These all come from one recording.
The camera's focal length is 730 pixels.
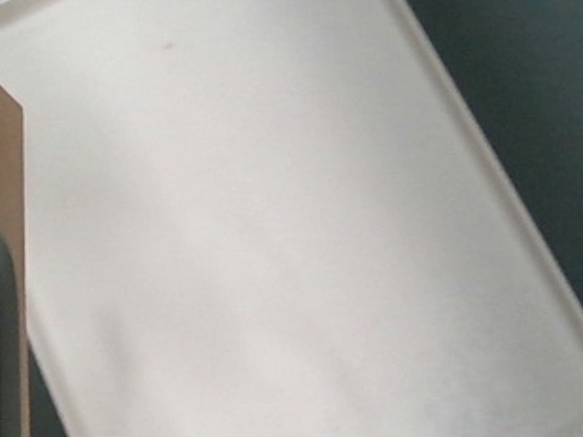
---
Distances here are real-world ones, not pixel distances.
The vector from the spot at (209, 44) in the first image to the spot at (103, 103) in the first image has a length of 7 cm.
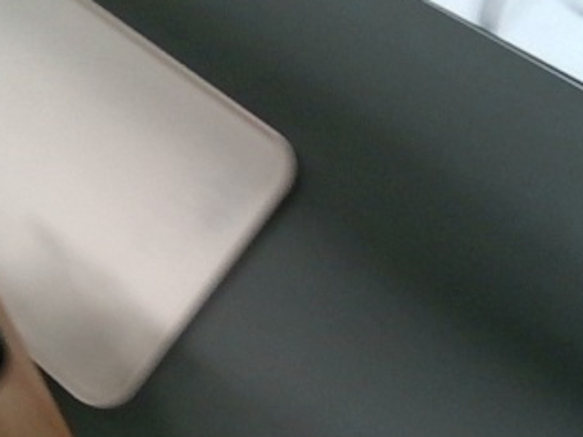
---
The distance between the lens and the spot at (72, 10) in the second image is 64 cm.
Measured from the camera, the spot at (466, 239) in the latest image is 57 cm away.
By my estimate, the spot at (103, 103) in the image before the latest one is 42 cm from the camera.
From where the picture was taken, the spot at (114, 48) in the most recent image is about 63 cm away.
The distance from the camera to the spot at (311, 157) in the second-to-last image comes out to 41 cm.
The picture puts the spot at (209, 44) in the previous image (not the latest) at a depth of 43 cm.
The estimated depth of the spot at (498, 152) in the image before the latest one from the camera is 41 cm.
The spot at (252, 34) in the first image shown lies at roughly 43 cm from the camera.
